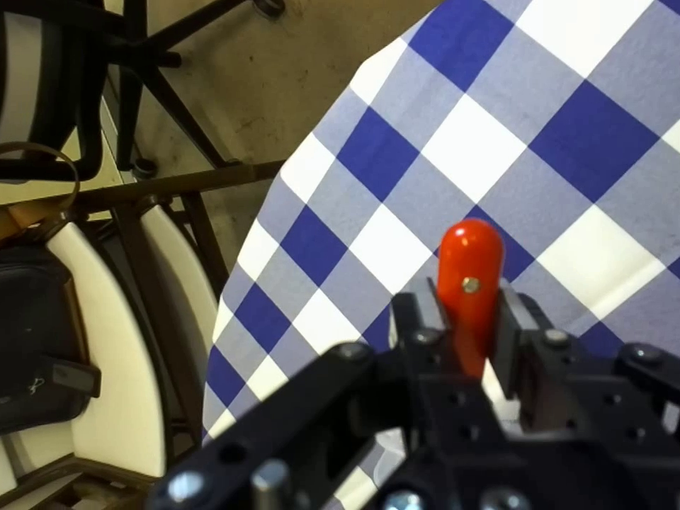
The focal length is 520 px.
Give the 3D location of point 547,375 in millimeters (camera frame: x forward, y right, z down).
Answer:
(118, 48, 28)

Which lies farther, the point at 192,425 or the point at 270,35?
the point at 270,35

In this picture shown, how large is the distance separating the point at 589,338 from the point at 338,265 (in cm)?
16.5

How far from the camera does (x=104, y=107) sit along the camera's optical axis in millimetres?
1506

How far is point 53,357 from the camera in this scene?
879 millimetres

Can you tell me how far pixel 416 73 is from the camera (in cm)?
29.5

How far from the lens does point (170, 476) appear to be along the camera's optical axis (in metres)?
0.09

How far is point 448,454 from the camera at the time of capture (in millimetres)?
83

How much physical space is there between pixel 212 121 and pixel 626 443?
4.763 ft

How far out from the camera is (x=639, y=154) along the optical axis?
239 mm

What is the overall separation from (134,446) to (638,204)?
2.921ft

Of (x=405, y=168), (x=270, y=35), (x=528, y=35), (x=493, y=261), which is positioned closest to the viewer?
(x=493, y=261)

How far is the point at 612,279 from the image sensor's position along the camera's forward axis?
25.7cm

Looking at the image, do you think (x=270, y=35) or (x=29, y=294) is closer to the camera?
(x=29, y=294)

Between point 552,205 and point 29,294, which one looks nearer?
point 552,205

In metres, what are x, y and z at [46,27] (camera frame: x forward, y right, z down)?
(0.931, -0.512, -0.399)

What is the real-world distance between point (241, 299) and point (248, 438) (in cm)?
34.1

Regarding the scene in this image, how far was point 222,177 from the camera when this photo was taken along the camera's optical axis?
1116mm

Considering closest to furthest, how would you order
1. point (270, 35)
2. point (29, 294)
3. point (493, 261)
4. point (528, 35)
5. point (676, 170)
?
point (493, 261)
point (676, 170)
point (528, 35)
point (29, 294)
point (270, 35)

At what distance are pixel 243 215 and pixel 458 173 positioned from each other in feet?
3.88

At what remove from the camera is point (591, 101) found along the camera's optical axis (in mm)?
246

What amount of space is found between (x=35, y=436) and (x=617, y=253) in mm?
1037

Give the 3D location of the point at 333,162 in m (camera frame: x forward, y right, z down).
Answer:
(0.342, -0.004, -0.061)
